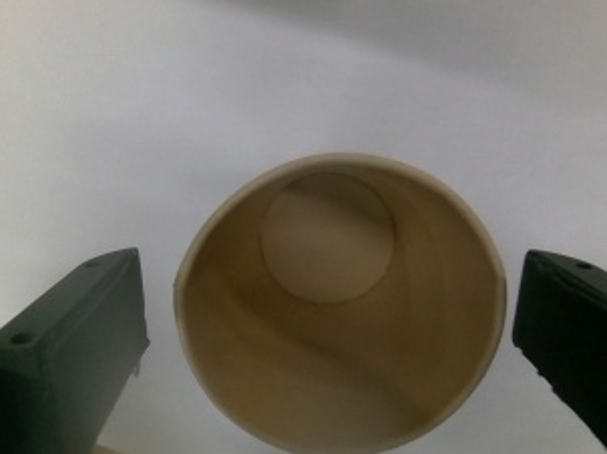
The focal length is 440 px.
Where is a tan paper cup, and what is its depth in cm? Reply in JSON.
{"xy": [342, 310], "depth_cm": 17.4}
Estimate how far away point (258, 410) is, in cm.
11.0
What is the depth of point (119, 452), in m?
0.207
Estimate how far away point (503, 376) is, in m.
0.187
